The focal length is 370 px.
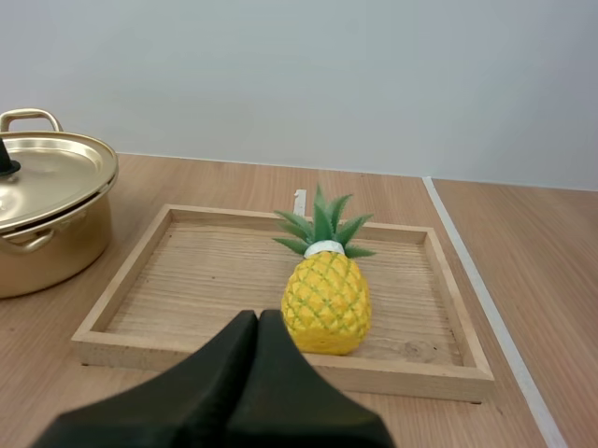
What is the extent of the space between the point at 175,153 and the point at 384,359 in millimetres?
377

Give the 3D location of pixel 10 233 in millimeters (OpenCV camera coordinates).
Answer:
(-187, 4, 231)

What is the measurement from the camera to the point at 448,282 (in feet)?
0.935

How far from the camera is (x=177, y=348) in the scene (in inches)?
8.79

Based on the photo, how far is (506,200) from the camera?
445 millimetres

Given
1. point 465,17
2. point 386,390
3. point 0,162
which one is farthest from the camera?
point 465,17

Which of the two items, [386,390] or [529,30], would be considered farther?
[529,30]

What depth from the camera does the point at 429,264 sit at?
324 millimetres

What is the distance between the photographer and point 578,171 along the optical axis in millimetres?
463

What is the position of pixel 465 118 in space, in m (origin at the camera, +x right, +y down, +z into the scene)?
(0.196, -0.130, 0.431)

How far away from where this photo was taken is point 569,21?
1.200 ft

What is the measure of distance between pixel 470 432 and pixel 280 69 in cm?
38.1

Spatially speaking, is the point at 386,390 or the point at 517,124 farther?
the point at 517,124

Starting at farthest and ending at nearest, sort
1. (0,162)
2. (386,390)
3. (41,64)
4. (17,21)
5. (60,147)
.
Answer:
1. (41,64)
2. (17,21)
3. (60,147)
4. (0,162)
5. (386,390)

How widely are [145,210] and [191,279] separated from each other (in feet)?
0.433

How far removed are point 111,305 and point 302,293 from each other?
138mm

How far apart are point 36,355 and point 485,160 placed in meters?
0.496

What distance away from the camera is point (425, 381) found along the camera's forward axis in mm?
223

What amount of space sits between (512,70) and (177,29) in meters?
0.370

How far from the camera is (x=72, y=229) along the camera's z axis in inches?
10.57

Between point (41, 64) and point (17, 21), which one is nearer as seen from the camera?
point (17, 21)

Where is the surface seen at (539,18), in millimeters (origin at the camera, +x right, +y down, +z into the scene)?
(241, -212, 365)

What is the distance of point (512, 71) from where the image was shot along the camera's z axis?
1.303 ft
